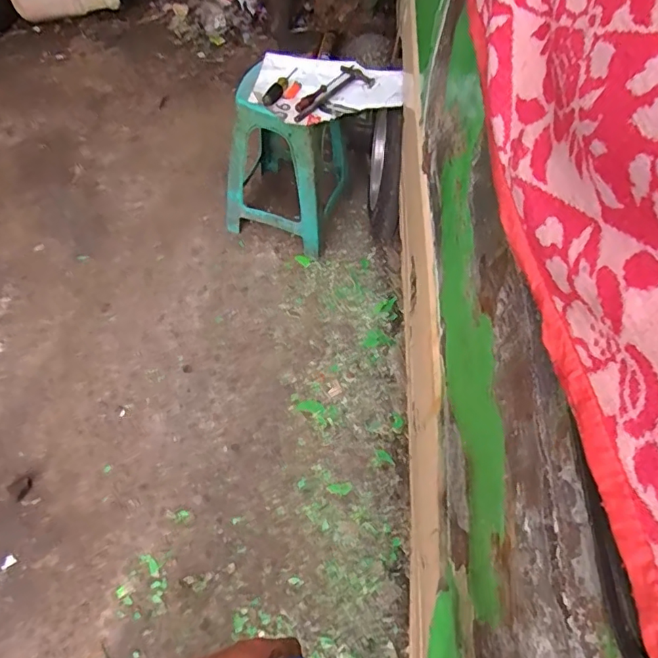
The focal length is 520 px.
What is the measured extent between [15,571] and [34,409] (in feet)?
1.24

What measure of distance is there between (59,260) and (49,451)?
2.076 ft

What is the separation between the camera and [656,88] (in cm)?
32.1

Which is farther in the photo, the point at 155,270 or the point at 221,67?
the point at 221,67

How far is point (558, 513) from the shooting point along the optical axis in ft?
1.30

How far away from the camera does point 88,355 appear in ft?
4.66

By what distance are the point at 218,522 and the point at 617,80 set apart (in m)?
1.18

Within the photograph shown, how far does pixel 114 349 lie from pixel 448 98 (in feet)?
3.55

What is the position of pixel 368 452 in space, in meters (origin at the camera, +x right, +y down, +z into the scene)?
(0.102, 0.317, 1.329)

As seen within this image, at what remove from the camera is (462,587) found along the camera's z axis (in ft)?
1.92

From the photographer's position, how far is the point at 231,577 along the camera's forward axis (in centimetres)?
118.2

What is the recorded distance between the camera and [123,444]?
1340 mm

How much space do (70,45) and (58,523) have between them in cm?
200.6

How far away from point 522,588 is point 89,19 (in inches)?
105.08

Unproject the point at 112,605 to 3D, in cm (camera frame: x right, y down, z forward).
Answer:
(-47.6, 60.6, 113.6)

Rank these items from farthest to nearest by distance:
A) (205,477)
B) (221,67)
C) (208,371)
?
(221,67) > (208,371) > (205,477)

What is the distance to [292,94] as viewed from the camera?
4.358 ft

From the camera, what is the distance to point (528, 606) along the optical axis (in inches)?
16.70

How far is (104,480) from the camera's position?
127.5 cm

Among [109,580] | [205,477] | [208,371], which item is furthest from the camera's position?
[208,371]

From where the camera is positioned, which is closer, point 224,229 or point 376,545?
point 376,545

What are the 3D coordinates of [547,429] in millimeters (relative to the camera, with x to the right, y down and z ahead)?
(181, 83, 429)
